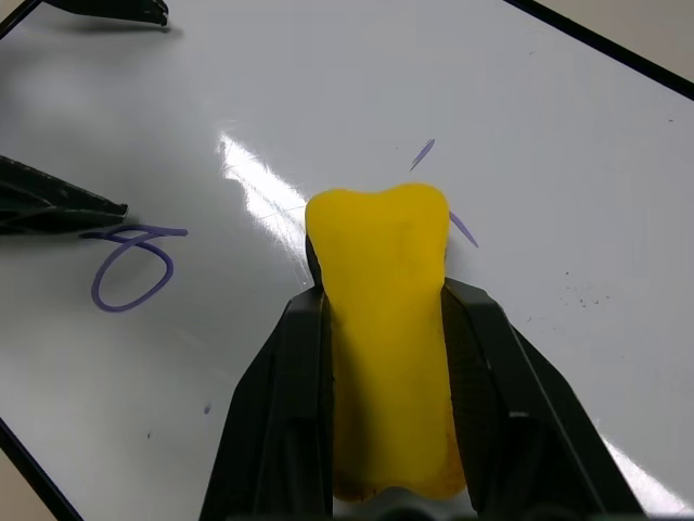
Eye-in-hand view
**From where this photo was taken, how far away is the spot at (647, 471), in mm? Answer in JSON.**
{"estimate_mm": 102}

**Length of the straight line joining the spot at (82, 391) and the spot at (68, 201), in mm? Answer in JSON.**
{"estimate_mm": 53}

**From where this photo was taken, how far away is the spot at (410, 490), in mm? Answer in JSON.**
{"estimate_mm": 84}

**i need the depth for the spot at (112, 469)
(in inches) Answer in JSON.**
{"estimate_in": 4.4}

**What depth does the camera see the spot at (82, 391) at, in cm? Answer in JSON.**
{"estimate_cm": 11.9}

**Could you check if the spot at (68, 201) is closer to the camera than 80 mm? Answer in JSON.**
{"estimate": false}

